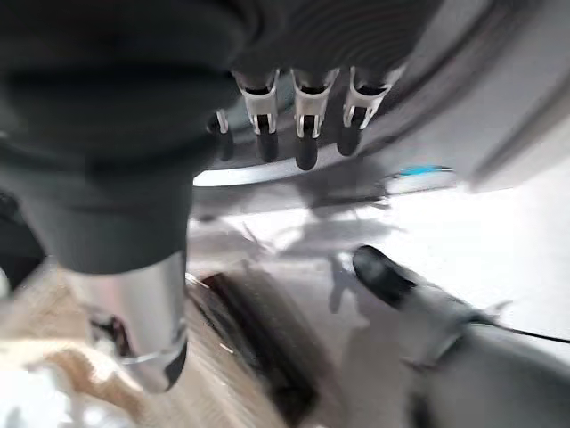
depth check: the surface at <539, 39> vs the surface at <306, 251>, which is farther
the surface at <306, 251>
How far is the surface at <105, 47> from where the picture was taken, in cm?
approx. 4.1cm
Give me the depth of the surface at <556, 393>. (Unit: cm)
approx. 16.1cm
What depth would a depth sensor at the camera report for the surface at <111, 343>, in cm?
approx. 8.4cm
